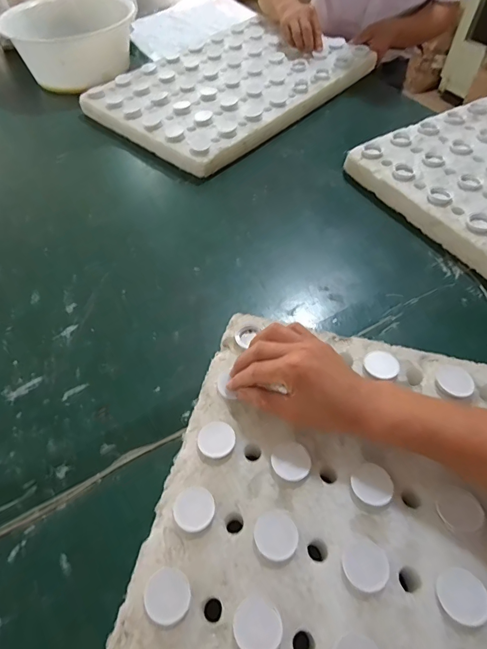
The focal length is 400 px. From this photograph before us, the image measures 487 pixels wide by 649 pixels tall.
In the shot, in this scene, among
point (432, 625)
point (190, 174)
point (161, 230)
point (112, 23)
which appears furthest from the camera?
point (112, 23)

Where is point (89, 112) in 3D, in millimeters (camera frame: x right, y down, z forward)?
(-319, -439, 801)

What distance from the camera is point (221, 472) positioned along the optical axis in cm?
35.7

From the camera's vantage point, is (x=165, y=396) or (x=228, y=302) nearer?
(x=165, y=396)

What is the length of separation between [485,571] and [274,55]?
99.3 centimetres

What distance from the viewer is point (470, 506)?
1.116ft

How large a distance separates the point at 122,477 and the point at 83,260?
1.095ft

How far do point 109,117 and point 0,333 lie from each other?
0.50 meters

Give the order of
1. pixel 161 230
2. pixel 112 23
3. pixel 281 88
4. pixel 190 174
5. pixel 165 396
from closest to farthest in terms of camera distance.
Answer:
pixel 165 396
pixel 161 230
pixel 190 174
pixel 281 88
pixel 112 23

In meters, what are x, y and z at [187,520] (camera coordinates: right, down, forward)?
(-0.046, 0.161, 0.327)

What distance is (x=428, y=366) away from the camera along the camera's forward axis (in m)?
0.42

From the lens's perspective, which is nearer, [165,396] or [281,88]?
[165,396]

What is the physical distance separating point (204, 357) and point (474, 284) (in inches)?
14.47

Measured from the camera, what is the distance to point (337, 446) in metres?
0.37

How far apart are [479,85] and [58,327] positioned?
1.88m

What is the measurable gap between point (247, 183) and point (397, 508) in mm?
536

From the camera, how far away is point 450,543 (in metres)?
0.33

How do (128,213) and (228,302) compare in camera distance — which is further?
(128,213)

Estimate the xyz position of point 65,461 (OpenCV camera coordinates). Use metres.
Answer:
(-0.182, 0.140, 0.402)

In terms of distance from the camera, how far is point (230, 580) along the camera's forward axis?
310 millimetres

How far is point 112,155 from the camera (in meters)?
0.73

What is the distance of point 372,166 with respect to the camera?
2.090ft

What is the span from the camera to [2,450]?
0.41 m
